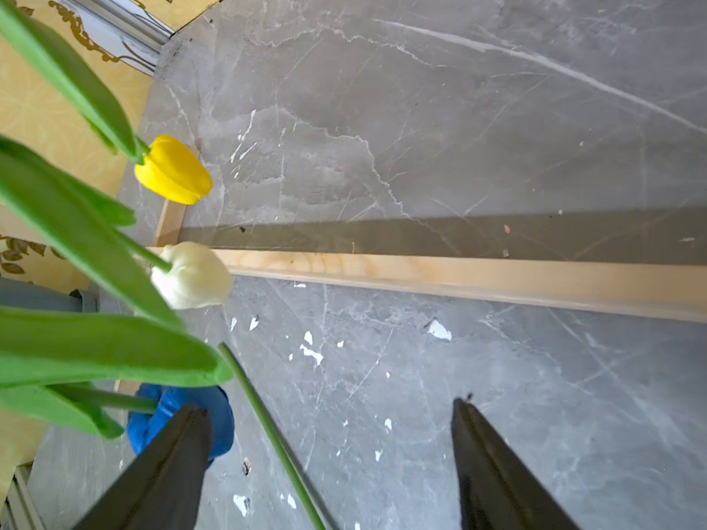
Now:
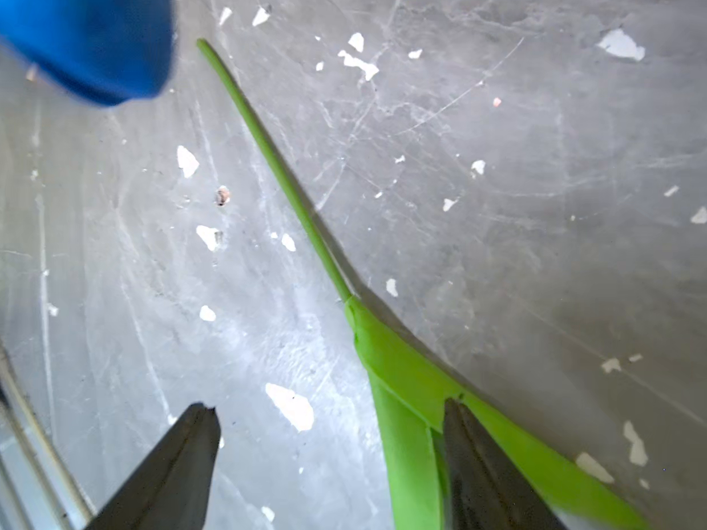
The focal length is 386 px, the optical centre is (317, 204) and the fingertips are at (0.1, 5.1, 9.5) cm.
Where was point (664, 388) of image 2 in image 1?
out of view
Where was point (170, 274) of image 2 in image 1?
out of view
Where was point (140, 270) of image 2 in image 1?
out of view
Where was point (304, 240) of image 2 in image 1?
[298, 498]
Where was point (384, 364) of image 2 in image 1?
out of view
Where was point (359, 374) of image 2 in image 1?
out of view
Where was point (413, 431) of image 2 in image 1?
out of view
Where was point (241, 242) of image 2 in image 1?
[262, 506]
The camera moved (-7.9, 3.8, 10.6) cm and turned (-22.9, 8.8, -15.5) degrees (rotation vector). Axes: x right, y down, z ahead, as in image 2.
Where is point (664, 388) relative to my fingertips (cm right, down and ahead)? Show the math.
Same point in image 1: out of view, so can't triangulate
Depth ≈ 11.4 cm
Right of the camera ≈ 10.2 cm
Down from the camera ≈ 5.1 cm
Offset = (right, down, depth) - fingertips = (10.2, 5.1, 11.4) - (0.1, 5.1, 9.5) = (10.1, 0.0, 1.9) cm
Is that point where the fingertips would close? no
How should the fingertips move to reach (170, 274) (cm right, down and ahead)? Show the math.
Same point in image 1: out of view, so can't triangulate
Depth ≈ 22.0 cm
Right of the camera ≈ -8.4 cm
Down from the camera ≈ 3.7 cm
Offset = (right, down, depth) - fingertips = (-8.4, 3.7, 22.0) - (0.1, 5.1, 9.5) = (-8.5, -1.4, 12.5) cm
Is that point where the fingertips would close? no
